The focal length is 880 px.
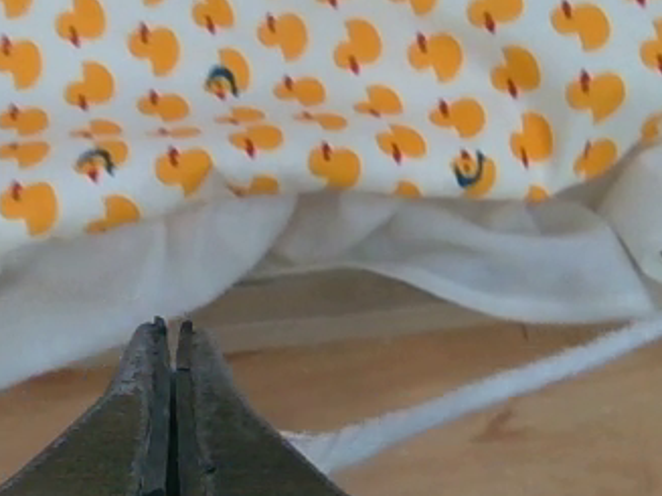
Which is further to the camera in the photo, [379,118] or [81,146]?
[379,118]

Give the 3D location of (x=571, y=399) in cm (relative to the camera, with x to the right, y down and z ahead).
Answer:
(10.5, 6.8, 41.4)

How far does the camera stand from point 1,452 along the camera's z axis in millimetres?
348

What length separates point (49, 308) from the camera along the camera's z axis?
234 mm

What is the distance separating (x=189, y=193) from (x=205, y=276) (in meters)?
0.03

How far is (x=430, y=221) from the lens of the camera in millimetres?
281

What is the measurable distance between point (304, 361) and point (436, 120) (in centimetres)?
15.4

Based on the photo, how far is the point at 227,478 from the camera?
84 millimetres

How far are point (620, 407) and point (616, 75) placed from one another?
0.20 meters

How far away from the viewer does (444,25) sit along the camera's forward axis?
0.27 meters

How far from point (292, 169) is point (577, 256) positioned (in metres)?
0.09

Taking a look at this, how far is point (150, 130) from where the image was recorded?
0.26m

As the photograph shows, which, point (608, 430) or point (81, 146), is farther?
point (608, 430)

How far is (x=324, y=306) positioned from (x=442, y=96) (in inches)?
2.93

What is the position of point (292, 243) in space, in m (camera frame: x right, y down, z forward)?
(-0.013, -0.001, 0.278)

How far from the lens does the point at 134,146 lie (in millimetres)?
237

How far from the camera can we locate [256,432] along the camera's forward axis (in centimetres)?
9.8

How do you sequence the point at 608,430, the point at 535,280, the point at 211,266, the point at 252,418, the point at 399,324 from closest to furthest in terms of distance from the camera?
1. the point at 252,418
2. the point at 211,266
3. the point at 535,280
4. the point at 399,324
5. the point at 608,430

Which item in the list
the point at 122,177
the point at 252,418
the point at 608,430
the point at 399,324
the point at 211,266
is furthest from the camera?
the point at 608,430

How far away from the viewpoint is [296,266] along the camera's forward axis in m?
0.28

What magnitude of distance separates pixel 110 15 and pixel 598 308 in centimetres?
17.3

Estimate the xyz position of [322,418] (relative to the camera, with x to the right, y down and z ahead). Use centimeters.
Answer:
(-0.5, 7.4, 38.5)

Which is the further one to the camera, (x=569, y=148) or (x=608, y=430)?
(x=608, y=430)
